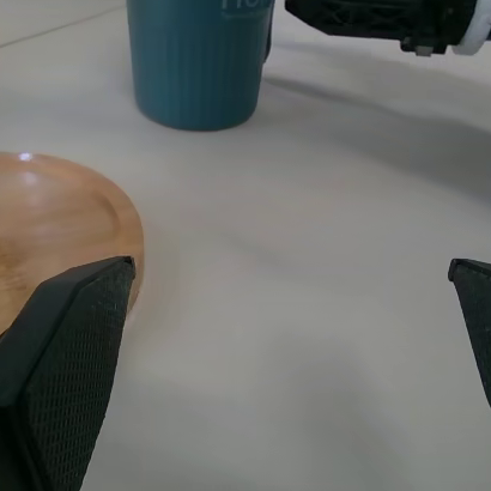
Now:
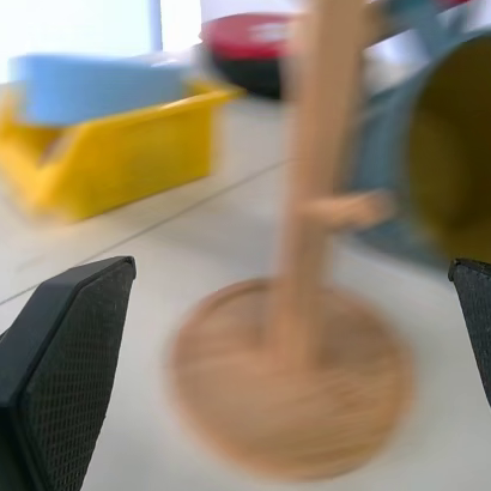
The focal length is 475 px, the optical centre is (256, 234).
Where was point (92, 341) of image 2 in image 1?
on the gripper
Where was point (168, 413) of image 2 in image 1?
out of view
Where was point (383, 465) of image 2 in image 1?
hidden
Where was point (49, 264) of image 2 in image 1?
out of view
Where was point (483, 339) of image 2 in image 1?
on the gripper
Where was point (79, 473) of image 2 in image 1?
on the gripper
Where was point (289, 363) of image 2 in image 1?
out of view
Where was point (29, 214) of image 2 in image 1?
out of view
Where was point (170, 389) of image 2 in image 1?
out of view
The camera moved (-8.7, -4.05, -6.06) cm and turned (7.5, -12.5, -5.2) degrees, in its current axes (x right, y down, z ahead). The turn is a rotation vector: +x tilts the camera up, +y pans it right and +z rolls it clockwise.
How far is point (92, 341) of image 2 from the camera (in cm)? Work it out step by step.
Match in image 1: it moves with the camera, so can't triangulate
Depth by eye ≈ 7.8 cm
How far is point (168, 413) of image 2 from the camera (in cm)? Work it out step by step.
Match in image 1: out of view, so can't triangulate
Depth by eye ≈ 23.6 cm
